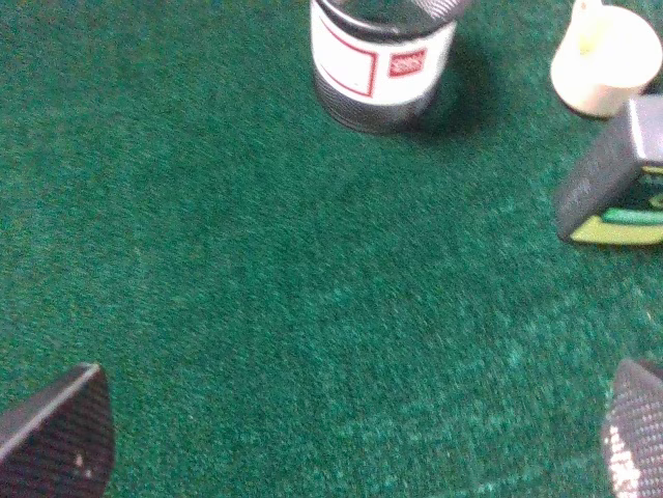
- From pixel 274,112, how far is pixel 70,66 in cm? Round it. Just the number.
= 13
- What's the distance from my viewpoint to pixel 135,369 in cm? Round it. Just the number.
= 33
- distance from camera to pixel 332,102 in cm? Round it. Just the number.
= 38
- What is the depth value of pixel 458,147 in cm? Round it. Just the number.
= 39
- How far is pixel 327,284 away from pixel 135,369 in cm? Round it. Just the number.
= 11
